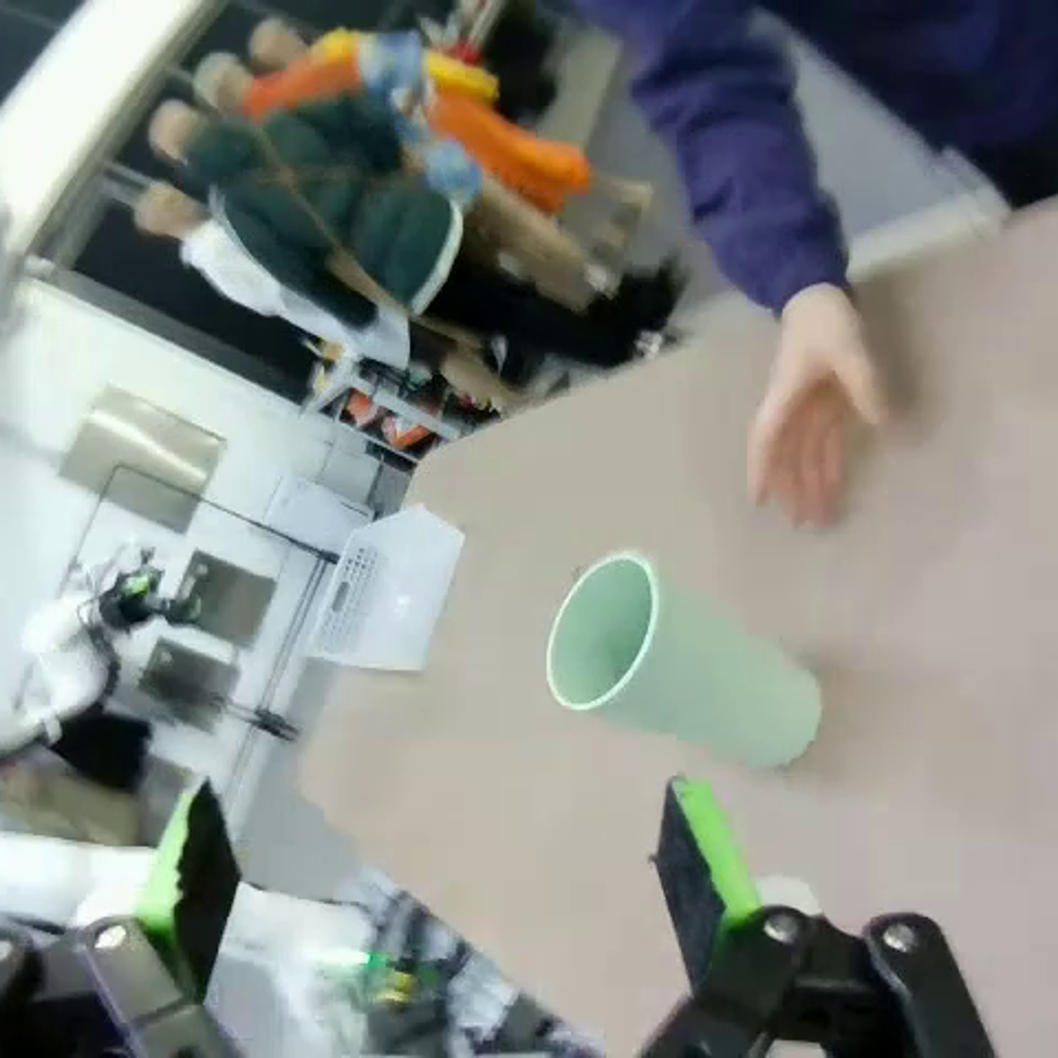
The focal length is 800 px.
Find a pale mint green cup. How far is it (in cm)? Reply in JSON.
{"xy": [666, 660], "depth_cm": 37.3}
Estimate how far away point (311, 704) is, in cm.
404.9
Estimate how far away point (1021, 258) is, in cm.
39.2
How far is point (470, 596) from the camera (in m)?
0.948
